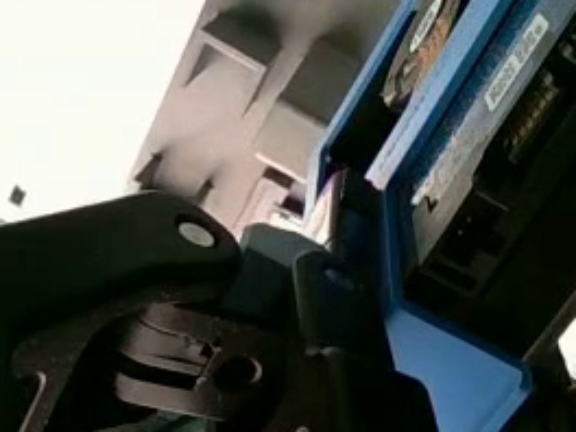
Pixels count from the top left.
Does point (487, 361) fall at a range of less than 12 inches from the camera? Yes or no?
Yes
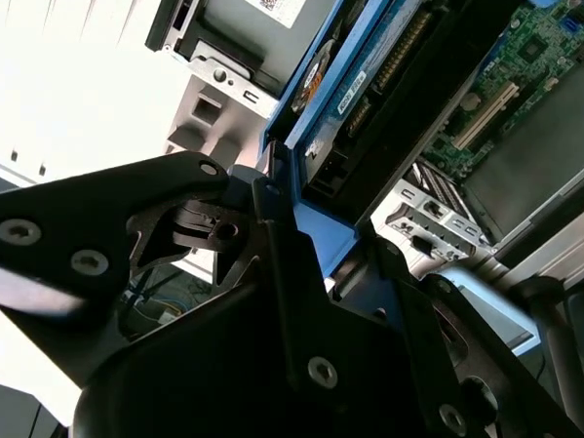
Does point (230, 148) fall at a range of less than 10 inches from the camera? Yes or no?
No
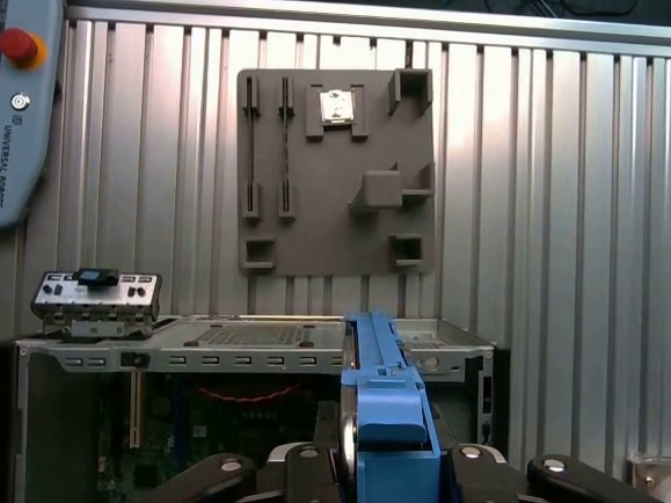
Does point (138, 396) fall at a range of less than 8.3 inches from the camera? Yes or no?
No
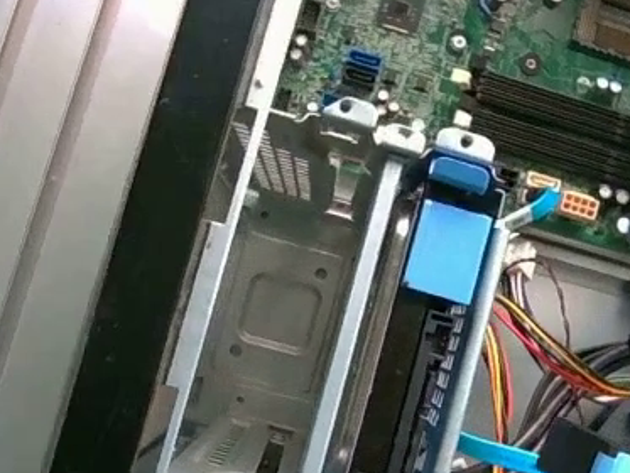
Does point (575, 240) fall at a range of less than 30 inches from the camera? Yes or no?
Yes
